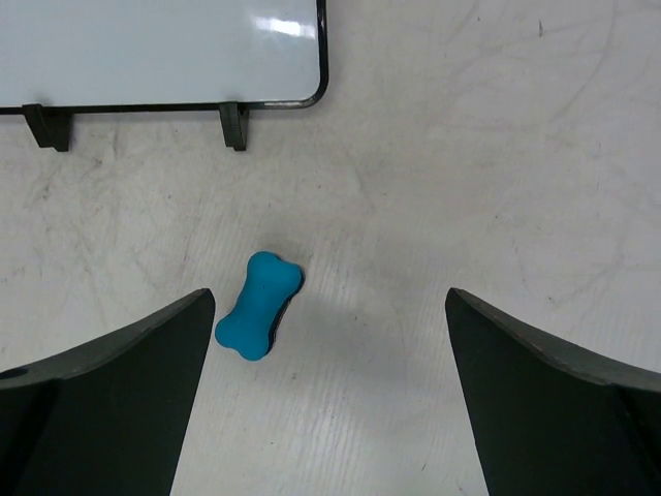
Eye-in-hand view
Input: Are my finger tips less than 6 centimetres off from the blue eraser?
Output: no
